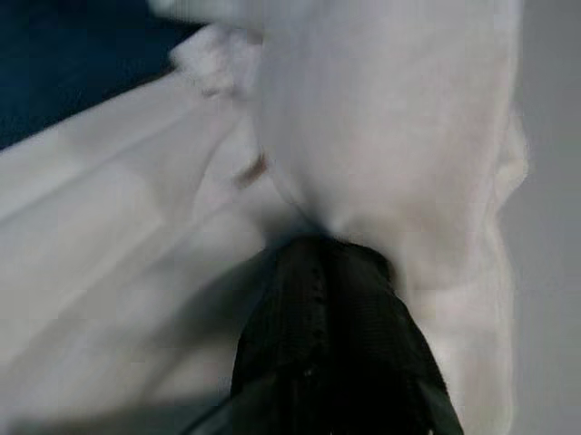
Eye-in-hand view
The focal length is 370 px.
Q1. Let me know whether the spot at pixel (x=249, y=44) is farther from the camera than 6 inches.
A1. No

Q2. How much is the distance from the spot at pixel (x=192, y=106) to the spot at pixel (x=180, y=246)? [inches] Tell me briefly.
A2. Approximately 1.7 inches.

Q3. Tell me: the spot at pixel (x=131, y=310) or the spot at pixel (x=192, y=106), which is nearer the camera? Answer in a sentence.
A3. Pretty sure it's the spot at pixel (x=131, y=310).

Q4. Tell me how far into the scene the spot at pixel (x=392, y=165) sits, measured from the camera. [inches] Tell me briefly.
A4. Somewhere near 2.8 inches.

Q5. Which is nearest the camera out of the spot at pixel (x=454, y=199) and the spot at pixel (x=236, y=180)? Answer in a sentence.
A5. The closer one is the spot at pixel (x=454, y=199).

